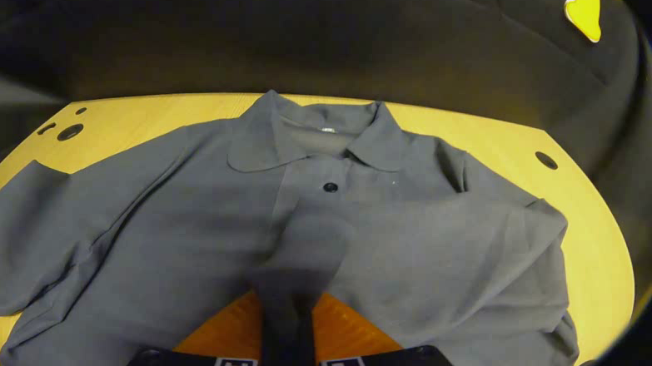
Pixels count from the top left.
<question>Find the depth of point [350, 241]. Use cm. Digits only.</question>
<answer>20.4</answer>
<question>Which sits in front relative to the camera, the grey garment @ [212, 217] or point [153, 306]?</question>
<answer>point [153, 306]</answer>
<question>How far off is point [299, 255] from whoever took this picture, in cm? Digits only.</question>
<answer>18.4</answer>
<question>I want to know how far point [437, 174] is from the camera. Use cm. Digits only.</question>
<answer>30.4</answer>
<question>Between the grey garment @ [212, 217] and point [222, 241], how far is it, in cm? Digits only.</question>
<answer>3.2</answer>
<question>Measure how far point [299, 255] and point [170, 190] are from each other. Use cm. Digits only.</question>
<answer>15.4</answer>
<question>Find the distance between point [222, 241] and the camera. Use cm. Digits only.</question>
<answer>20.1</answer>
